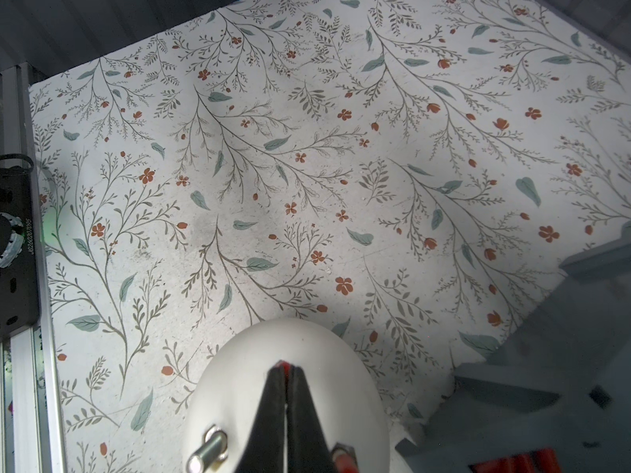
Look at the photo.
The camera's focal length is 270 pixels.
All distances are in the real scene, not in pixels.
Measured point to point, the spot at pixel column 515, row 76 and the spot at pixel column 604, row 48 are 12.1 centimetres apart.
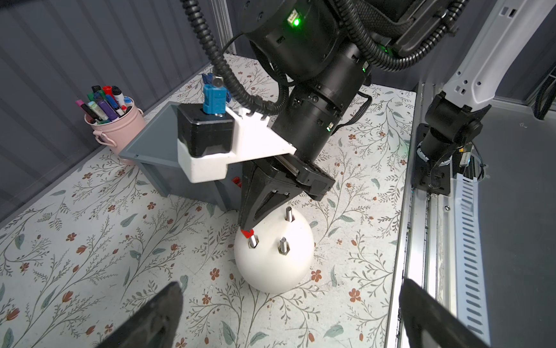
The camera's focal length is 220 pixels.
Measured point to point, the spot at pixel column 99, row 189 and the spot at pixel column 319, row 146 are 52.1 centimetres apart.
